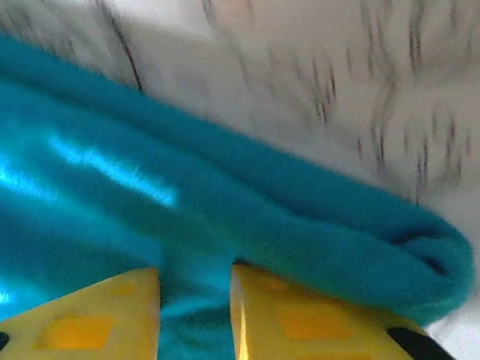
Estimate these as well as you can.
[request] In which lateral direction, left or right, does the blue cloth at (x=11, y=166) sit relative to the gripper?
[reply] left
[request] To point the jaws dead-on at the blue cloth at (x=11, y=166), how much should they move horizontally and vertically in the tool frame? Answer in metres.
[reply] 0.039 metres to the left, 0.028 metres up
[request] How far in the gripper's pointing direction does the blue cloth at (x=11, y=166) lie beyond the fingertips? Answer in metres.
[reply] roughly 0.005 metres
